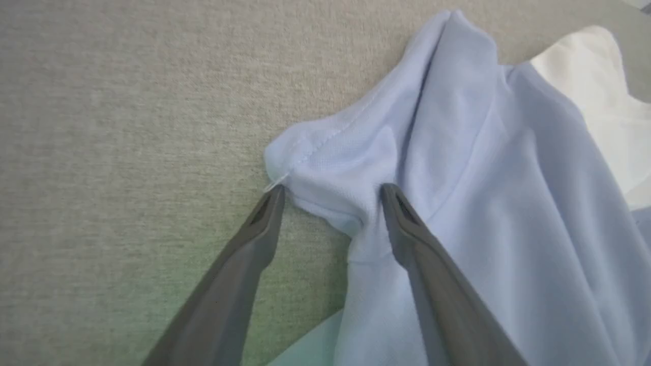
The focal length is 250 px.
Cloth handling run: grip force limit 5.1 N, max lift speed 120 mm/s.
[request] How far away does the point at pixel (335,153) sit from the point where this was shot?
[reply] 4.3 in
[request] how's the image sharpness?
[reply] A bit soft and blurry.
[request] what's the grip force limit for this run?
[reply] The grip force limit is 5.1 N.
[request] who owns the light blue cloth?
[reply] Can't tell who owns it from a photo.
[request] depth of point (425,176)
[reply] 4.7 in
[request] Tell me which of point (325,288) and point (410,42) sits nearer to the lens.
[reply] point (325,288)
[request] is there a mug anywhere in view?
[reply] No, there's no mug in view.
